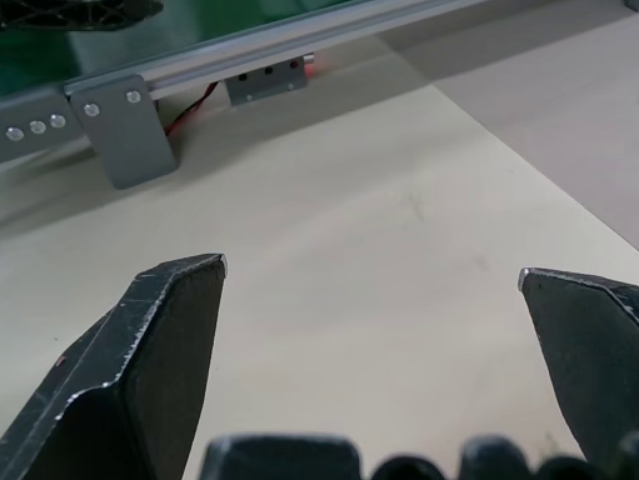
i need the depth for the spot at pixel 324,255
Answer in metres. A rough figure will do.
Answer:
0.26 m.
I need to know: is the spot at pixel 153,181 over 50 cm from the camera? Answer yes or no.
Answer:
No.
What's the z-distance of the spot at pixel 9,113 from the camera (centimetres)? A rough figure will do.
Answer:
27 cm.
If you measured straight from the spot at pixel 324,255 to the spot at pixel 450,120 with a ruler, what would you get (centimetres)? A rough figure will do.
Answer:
15 cm.
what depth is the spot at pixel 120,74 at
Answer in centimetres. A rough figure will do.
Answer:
29 cm.
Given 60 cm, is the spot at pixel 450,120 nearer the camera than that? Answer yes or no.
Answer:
Yes.
